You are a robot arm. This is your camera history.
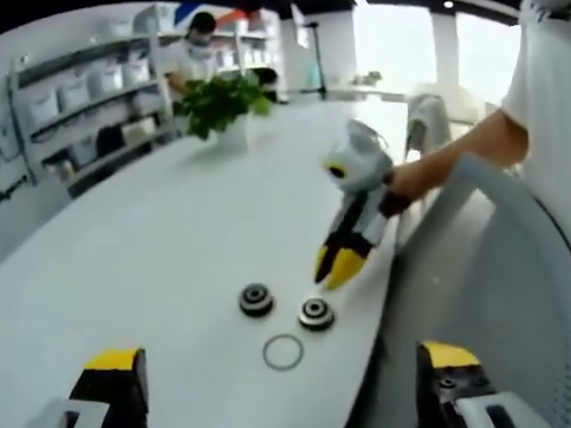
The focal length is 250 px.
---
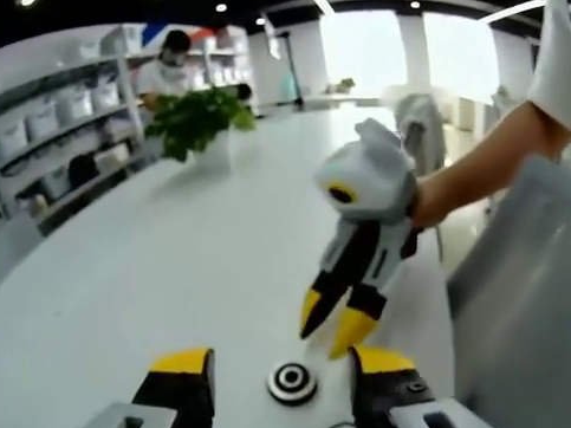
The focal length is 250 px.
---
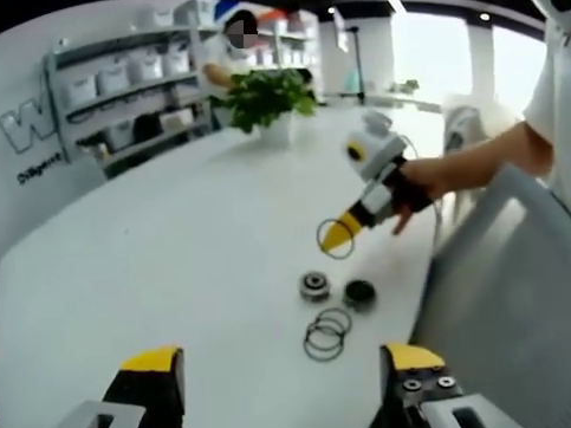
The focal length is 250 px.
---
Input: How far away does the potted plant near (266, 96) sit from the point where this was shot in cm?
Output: ~80.7 centimetres
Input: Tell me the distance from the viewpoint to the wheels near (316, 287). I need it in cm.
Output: ~30.0 centimetres
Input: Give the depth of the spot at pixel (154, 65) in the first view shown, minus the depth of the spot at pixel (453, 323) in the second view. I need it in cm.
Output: 164.8 centimetres
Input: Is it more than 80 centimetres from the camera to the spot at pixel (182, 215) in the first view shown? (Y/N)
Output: N
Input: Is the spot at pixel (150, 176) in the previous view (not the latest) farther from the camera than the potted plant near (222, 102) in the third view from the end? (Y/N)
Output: Y
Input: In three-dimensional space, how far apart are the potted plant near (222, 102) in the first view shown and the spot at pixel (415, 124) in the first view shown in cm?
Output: ~69.8 centimetres
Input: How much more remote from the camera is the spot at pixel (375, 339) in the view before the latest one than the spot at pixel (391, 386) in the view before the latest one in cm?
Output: ~14.8 centimetres
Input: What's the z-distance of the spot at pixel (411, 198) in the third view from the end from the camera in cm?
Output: ~31.9 centimetres
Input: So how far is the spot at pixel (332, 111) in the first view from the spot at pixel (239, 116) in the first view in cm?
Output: ~76.3 centimetres
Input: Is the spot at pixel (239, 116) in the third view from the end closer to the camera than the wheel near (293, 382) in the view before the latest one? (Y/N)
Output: N
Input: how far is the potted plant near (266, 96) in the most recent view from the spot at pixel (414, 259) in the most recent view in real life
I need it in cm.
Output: ~71.3 centimetres
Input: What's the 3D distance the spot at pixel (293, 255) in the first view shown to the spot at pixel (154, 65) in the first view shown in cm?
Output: ~247.2 centimetres
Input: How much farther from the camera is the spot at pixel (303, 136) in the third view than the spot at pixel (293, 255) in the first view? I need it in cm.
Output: 66.0 centimetres
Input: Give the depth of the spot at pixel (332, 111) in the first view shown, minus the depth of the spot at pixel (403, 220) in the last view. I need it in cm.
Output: 108.3 centimetres
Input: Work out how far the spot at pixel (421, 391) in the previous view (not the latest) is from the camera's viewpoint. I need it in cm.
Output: ~6.1 centimetres
